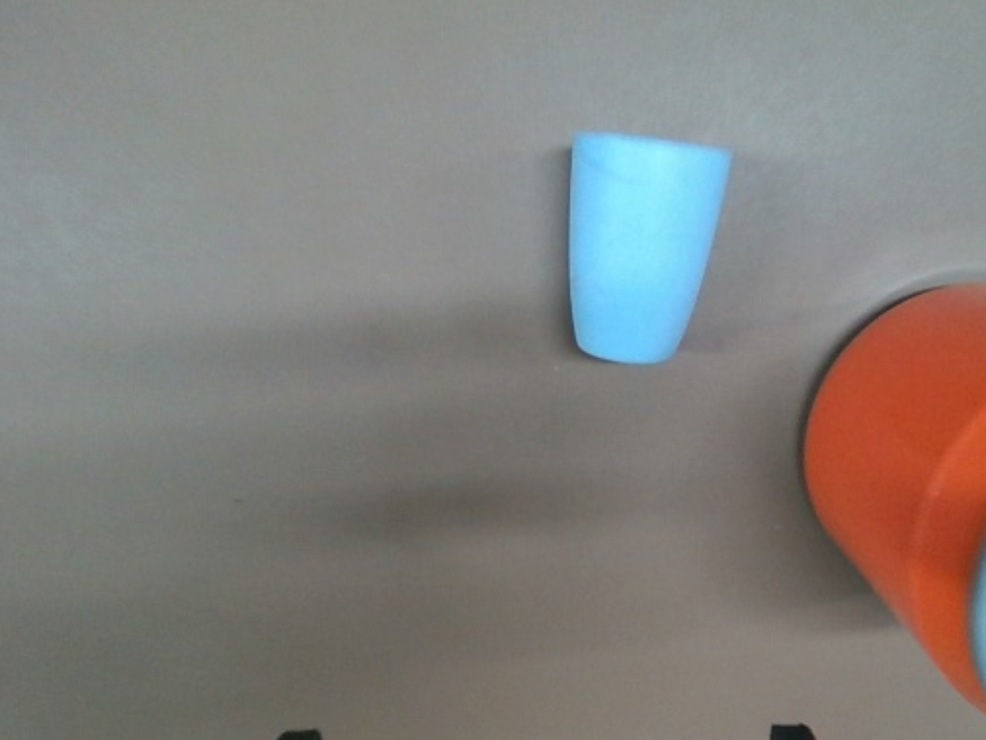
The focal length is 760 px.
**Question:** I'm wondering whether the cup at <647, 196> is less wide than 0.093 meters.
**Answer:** yes

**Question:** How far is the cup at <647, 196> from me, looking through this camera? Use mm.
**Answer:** Maybe 339 millimeters.

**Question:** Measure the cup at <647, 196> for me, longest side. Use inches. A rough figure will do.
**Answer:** Roughly 4 inches at its longest.

